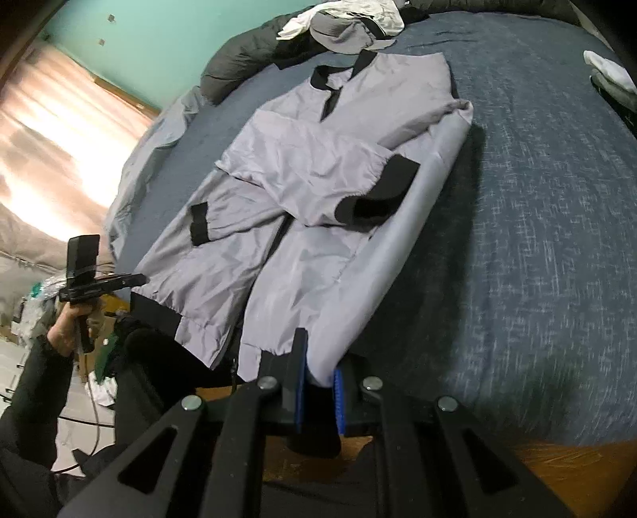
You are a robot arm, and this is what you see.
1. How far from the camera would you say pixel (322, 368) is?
10.7 cm
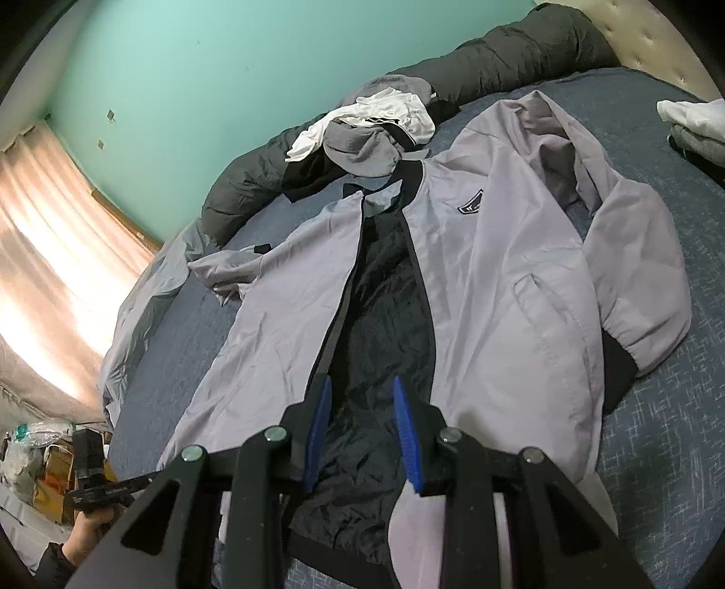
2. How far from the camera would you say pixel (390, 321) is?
30.4 cm
